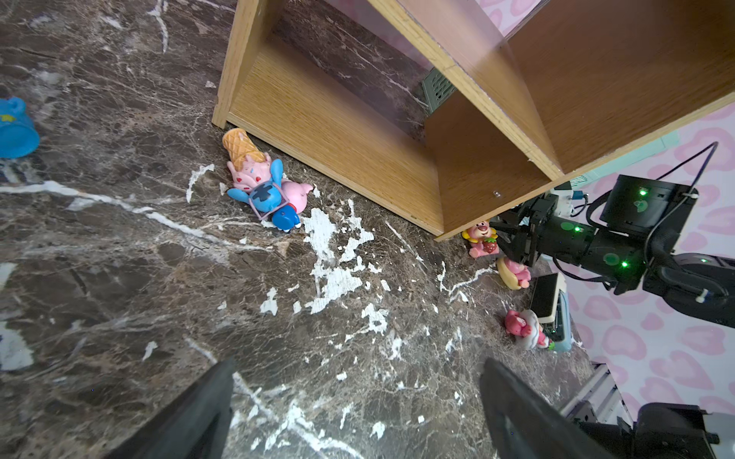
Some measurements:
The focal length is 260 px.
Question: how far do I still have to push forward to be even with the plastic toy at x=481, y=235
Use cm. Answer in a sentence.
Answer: Only counting the approach direction, the plastic toy at x=481, y=235 is forward of the fingertip plane by 31.1 cm.

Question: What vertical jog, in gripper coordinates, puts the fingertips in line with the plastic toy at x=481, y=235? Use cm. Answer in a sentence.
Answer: The up/down move of the end effector in its own frame that lines it up with the plastic toy at x=481, y=235 is 11.2 cm down.

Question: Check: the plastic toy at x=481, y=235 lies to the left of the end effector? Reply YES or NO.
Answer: NO

